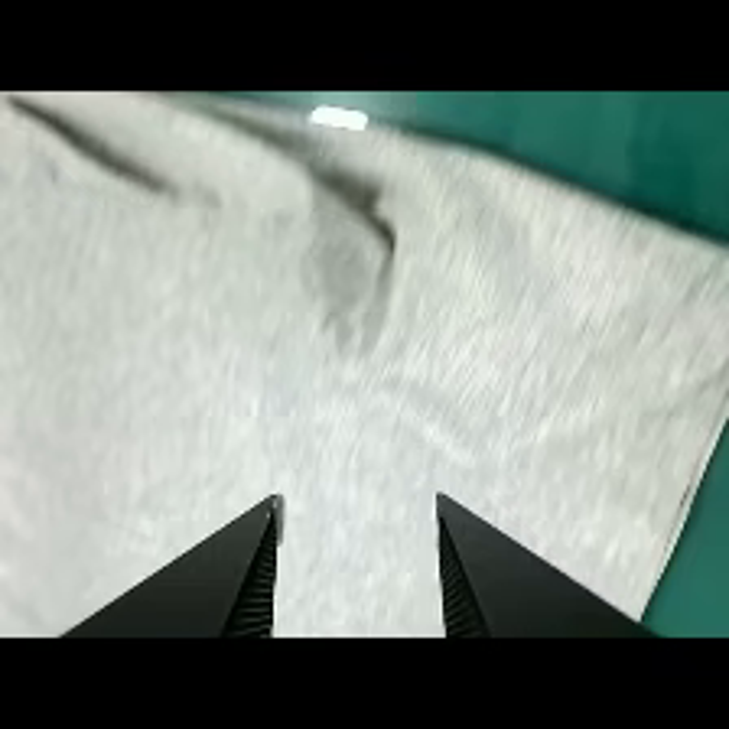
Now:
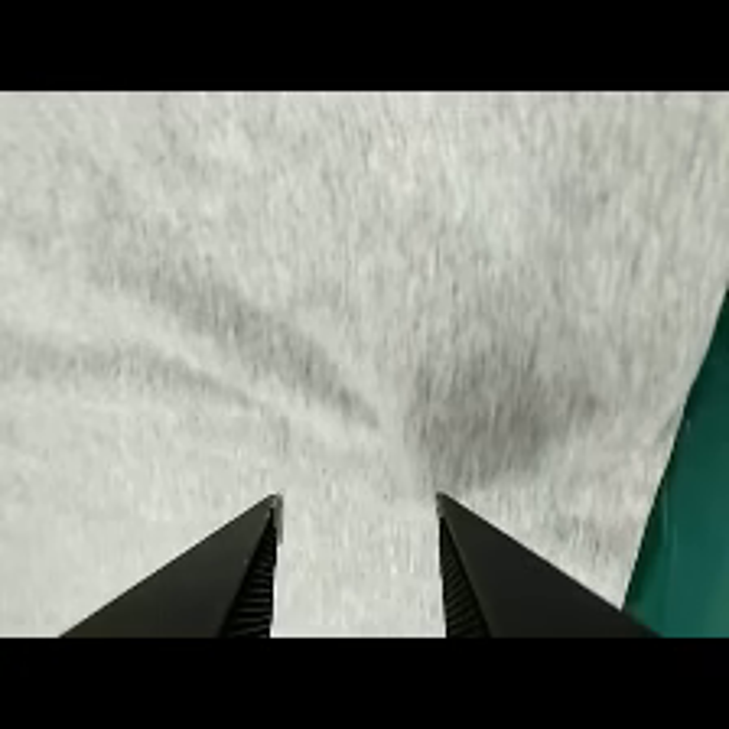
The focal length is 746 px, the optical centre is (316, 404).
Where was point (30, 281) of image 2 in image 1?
[217, 406]
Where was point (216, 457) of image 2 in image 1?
[321, 556]
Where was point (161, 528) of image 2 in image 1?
hidden
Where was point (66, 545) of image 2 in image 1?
hidden
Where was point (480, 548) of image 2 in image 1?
on the gripper
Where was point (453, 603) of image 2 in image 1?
on the gripper
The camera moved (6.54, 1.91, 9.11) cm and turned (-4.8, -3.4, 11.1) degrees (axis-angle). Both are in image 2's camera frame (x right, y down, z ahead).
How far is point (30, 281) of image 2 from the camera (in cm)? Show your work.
Match in image 1: (217, 406)
Lens distortion: small
Corrected for the turn = (217, 406) rotated by (4.8, 3.4, -11.1) degrees = (258, 359)
Disparity in x = 258 - 30 = 228 px
Pixels from centre = 258 - 316 = -58 px
Depth = (focal length · move right - pixels from centre · move ahead) / disparity = (746 · 6.54 - (-58) · 9.11) / 228 = (4878.84 - (-528.38)) / 228 = 5407.22 / 228 = 23.7 cm
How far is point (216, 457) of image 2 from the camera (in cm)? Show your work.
Match in image 1: (321, 556)
Lens distortion: small
Corrected for the turn = (321, 556) rotated by (4.8, 3.4, -11.1) degrees = (388, 485)
Disparity in x = 388 - 216 = 172 px
Pixels from centre = 388 - 316 = 72 px
Depth = (focal length · move right - pixels from centre · move ahead) / disparity = (746 · 6.54 - 72 · 9.11) / 172 = (4878.84 - 655.92) / 172 = 4222.92 / 172 = 24.6 cm
